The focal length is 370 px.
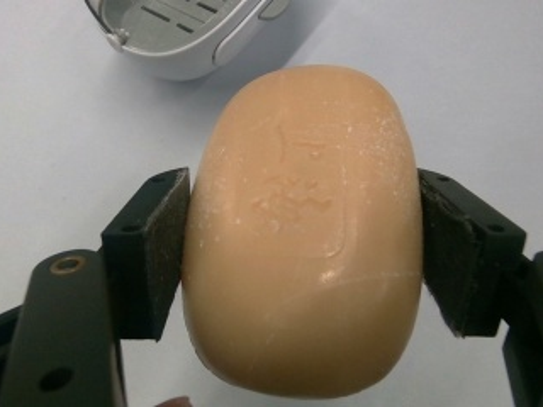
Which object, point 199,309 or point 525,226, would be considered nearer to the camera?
point 199,309

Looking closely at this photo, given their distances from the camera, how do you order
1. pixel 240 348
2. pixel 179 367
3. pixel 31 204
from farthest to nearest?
pixel 31 204
pixel 179 367
pixel 240 348

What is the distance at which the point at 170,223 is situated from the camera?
8.7 centimetres

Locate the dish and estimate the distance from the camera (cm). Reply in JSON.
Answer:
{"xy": [175, 33], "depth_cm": 18.7}

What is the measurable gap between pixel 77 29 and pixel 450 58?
0.785 ft

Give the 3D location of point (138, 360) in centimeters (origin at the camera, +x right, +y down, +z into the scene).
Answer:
(-6.9, 8.1, 19.0)

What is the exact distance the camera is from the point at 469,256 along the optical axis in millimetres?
75

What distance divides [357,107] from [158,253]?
0.059 m

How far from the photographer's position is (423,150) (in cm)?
21.2

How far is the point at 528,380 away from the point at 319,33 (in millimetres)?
219

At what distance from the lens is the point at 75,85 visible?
230 mm

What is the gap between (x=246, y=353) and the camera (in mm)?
75

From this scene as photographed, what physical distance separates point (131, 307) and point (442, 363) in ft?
0.556

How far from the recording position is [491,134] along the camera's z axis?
0.213m

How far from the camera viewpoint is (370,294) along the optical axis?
0.246 ft

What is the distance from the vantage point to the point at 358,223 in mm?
78

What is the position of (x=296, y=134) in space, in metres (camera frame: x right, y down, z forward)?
(0.006, -0.016, 0.088)

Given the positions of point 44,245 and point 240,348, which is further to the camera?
point 44,245
